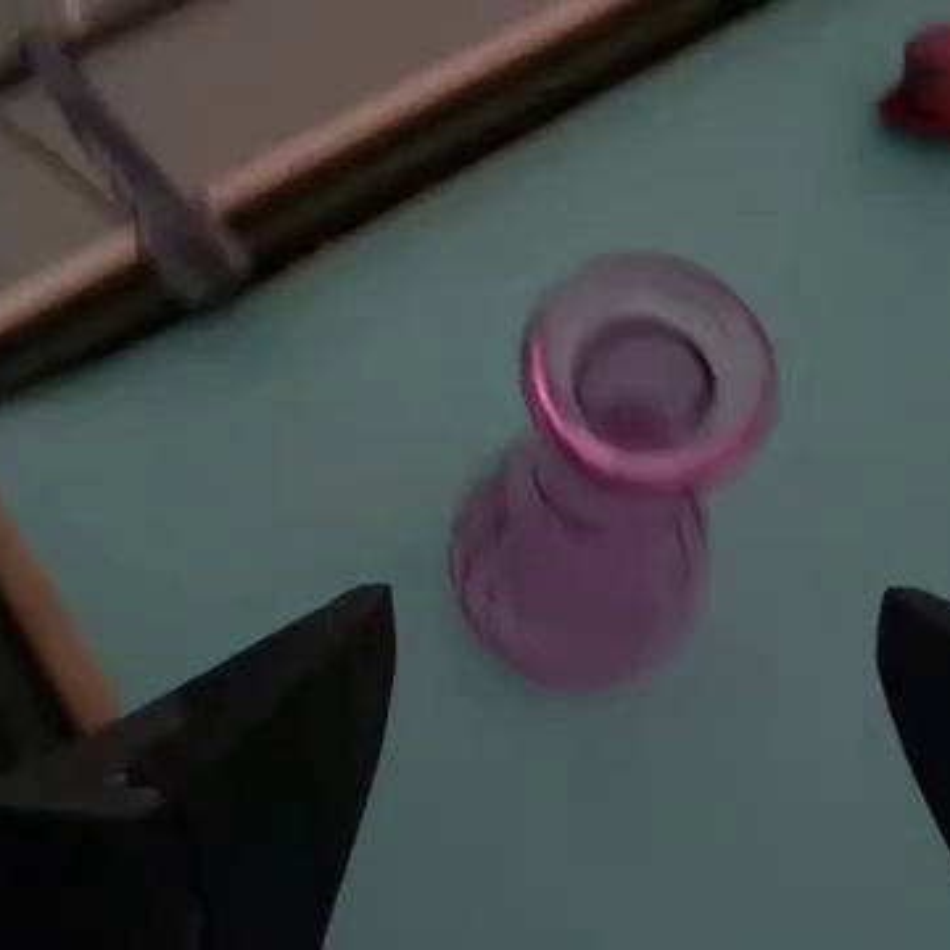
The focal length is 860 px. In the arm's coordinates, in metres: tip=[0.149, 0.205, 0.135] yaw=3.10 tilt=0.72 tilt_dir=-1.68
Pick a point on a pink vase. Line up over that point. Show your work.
Pink vase: at (618, 460)
Where the gripper would land: (585, 727)
Gap right in the picture ≈ -0.002 m
Gap up in the picture ≈ 0.030 m
Picture right, in the arm's axes = (cos(yaw), sin(yaw)) = (cos(3.10), sin(3.10)) = (-0.999, 0.042)
Picture up, in the arm's axes = (-sin(yaw), cos(yaw)) = (-0.042, -0.999)
Move = gap right * picture right + gap up * picture up = -0.002 * (-0.999, 0.042) + 0.030 * (-0.042, -0.999) = (0.001, -0.030) m
Goal = tip + move = (0.149, 0.205) + (0.001, -0.030) = (0.150, 0.175) m
Distance to move = sqrt(0.001^2 + (-0.030)^2) = 0.030 m
Lined up already (within 0.02 m)? 0.030 >= 0.02, so no
